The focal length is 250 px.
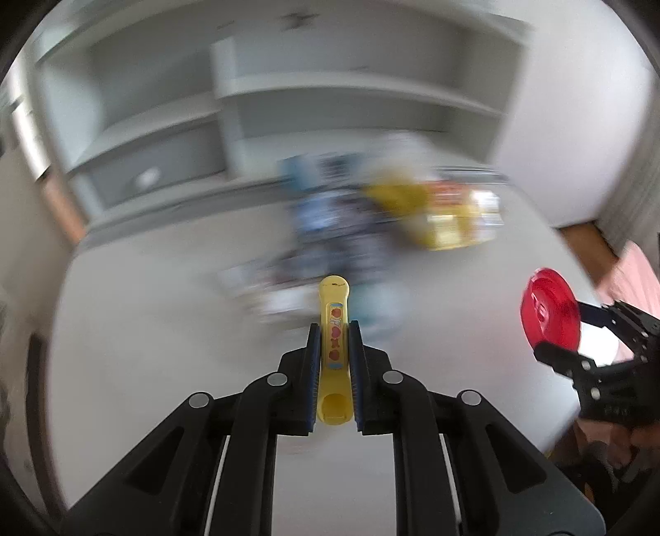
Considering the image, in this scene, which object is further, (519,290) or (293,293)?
(519,290)

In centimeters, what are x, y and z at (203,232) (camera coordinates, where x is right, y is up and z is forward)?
(-14.4, 4.0, 25.9)

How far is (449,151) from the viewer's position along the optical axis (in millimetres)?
431

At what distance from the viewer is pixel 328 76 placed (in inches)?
11.83

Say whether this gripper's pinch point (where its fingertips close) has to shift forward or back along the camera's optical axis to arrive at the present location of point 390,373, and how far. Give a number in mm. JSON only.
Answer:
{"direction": "back", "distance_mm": 54}

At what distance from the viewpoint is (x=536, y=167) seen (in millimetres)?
679

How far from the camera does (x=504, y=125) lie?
346mm

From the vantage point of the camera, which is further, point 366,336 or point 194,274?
point 194,274

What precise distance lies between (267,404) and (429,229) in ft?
0.623

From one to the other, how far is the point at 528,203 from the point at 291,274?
1.485ft

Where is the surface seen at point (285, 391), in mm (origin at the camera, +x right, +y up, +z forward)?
(-14, -38, 70)

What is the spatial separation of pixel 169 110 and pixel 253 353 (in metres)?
0.356

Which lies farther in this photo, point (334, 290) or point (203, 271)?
point (203, 271)

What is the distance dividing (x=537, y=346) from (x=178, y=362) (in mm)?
283

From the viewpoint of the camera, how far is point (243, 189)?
308 mm

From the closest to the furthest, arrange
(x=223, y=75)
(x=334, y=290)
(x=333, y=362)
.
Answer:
(x=333, y=362)
(x=334, y=290)
(x=223, y=75)

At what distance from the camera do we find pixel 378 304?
170 mm

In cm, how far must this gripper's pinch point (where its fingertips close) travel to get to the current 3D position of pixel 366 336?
4.4

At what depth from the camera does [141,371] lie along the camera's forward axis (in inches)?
6.35

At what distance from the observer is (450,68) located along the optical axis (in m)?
0.365

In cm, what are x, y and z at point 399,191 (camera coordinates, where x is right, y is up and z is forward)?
(6.0, 6.6, 20.9)

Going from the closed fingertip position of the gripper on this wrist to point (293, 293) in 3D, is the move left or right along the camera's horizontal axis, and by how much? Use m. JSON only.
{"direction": "left", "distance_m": 0.027}

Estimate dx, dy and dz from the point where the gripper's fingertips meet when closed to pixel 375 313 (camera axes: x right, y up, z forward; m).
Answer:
(0.030, 0.004, 0.037)

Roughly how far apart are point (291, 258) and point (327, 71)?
336 millimetres

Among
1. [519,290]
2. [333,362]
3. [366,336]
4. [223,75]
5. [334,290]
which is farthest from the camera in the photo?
[519,290]

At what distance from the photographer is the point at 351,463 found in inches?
5.55

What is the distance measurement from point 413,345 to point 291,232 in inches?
6.52
